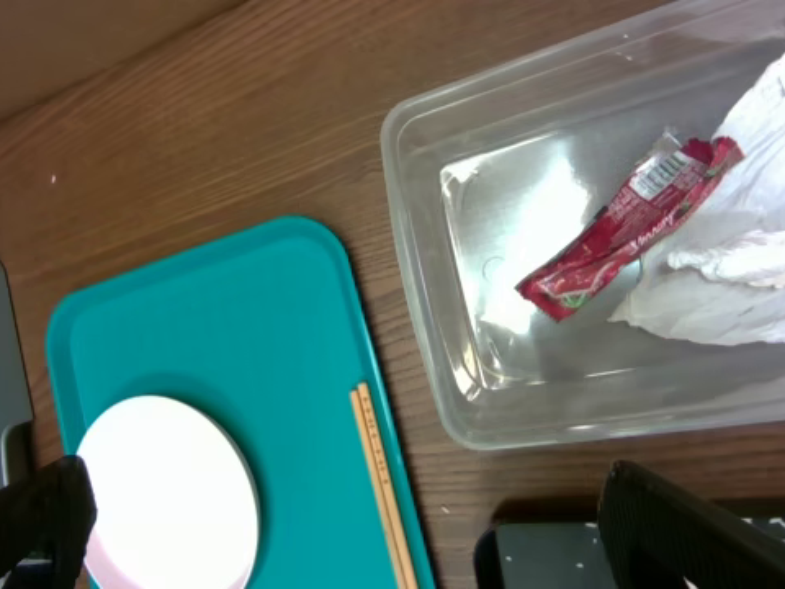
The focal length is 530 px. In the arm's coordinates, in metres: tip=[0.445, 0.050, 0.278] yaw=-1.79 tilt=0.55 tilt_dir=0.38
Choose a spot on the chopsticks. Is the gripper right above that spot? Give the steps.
Chopsticks: at (378, 475)
Spot straight below the gripper: (481, 350)
Error right in the picture ≈ -0.071 m
Error up in the picture ≈ -0.091 m
Picture right, in the arm's axes = (cos(yaw), sin(yaw)) = (cos(-1.79), sin(-1.79)) = (-0.217, -0.976)
Picture up, in the arm's axes = (-sin(yaw), cos(yaw)) = (0.976, -0.217)
Move = error right · picture right + error up · picture up = -0.071 · (-0.217, -0.976) + (-0.091) · (0.976, -0.217) = (-0.073, 0.089) m
Target = tip + move = (0.445, 0.050) + (-0.073, 0.089) = (0.372, 0.139) m
Length of the move = √((-0.073)² + 0.089²) = 0.115 m
Lined up (within 0.02 m)? 0.115 ≥ 0.02, so no
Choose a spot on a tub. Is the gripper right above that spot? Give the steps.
Tub: at (422, 328)
Spot straight below the gripper: (481, 350)
Error right in the picture ≈ -0.021 m
Error up in the picture ≈ 0.020 m
Picture right, in the arm's axes = (cos(yaw), sin(yaw)) = (cos(-1.79), sin(-1.79)) = (-0.217, -0.976)
Picture up, in the arm's axes = (-sin(yaw), cos(yaw)) = (0.976, -0.217)
Move = error right · picture right + error up · picture up = -0.021 · (-0.217, -0.976) + 0.020 · (0.976, -0.217) = (0.024, 0.016) m
Target = tip + move = (0.445, 0.050) + (0.024, 0.016) = (0.469, 0.066) m
Length of the move = √(0.024² + 0.016²) = 0.029 m
Lined up (within 0.02 m)? 0.029 ≥ 0.02, so no
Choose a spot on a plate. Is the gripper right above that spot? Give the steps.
Plate: at (167, 490)
Spot straight below the gripper: (481, 350)
Error right in the picture ≈ -0.259 m
Error up in the picture ≈ -0.126 m
Picture right, in the arm's axes = (cos(yaw), sin(yaw)) = (cos(-1.79), sin(-1.79)) = (-0.217, -0.976)
Picture up, in the arm's axes = (-sin(yaw), cos(yaw)) = (0.976, -0.217)
Move = error right · picture right + error up · picture up = -0.259 · (-0.217, -0.976) + (-0.126) · (0.976, -0.217) = (-0.067, 0.280) m
Target = tip + move = (0.445, 0.050) + (-0.067, 0.280) = (0.378, 0.330) m
Length of the move = √((-0.067)² + 0.280²) = 0.288 m
Lined up (within 0.02 m)? 0.288 ≥ 0.02, so no
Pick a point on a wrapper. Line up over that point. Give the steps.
Wrapper: at (617, 229)
Spot straight below the gripper: (481, 350)
Error right in the picture ≈ 0.081 m
Error up in the picture ≈ 0.077 m
Picture right, in the arm's axes = (cos(yaw), sin(yaw)) = (cos(-1.79), sin(-1.79)) = (-0.217, -0.976)
Picture up, in the arm's axes = (-sin(yaw), cos(yaw)) = (0.976, -0.217)
Move = error right · picture right + error up · picture up = 0.081 · (-0.217, -0.976) + 0.077 · (0.976, -0.217) = (0.058, -0.096) m
Target = tip + move = (0.445, 0.050) + (0.058, -0.096) = (0.503, -0.046) m
Length of the move = √(0.058² + (-0.096)²) = 0.112 m
Already lined up (within 0.02 m)? 0.112 ≥ 0.02, so no
